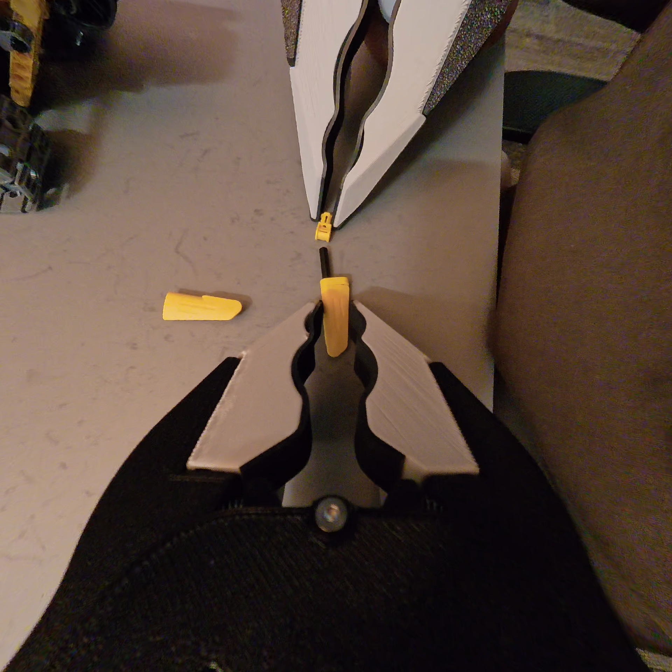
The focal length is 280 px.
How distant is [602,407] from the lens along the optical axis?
4.15 inches

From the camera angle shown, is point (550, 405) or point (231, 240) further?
point (231, 240)

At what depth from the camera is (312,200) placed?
0.153 meters

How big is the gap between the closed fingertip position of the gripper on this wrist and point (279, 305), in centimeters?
3.1

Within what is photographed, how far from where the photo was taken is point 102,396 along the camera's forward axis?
137 mm

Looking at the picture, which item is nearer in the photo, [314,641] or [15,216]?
[314,641]

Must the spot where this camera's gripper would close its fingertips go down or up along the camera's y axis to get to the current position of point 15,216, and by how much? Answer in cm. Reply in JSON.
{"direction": "up", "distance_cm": 5.2}

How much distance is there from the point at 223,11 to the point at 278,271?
20.0 centimetres

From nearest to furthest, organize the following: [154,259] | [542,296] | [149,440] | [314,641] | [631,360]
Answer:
[314,641] < [149,440] < [631,360] < [542,296] < [154,259]

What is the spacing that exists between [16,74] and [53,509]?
0.218 metres

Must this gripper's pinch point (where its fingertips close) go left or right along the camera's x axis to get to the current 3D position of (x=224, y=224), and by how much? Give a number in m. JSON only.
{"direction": "left", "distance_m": 0.064}

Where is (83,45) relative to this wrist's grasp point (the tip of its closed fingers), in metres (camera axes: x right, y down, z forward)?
(-0.165, -0.175, 0.031)

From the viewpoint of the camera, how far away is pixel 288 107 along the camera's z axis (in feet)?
0.598

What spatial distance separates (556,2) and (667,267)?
2.068 m

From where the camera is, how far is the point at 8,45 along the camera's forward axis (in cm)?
12.7

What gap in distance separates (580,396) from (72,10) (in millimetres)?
258

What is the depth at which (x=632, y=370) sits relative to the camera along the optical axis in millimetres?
102

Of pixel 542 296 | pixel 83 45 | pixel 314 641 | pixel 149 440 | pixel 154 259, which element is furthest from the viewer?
pixel 83 45

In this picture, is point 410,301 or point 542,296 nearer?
point 542,296

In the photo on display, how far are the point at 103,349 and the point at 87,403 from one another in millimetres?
27

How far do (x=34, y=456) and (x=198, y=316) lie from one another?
3.80 inches

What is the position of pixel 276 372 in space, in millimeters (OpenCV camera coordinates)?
(-19, 12, 91)

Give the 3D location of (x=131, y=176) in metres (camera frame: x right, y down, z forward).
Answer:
(-0.120, -0.094, 0.165)

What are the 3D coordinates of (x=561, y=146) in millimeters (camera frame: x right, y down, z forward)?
(118, -99, 147)

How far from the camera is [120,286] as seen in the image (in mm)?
150

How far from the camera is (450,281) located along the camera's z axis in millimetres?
161

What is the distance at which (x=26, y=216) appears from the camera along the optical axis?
15.6cm
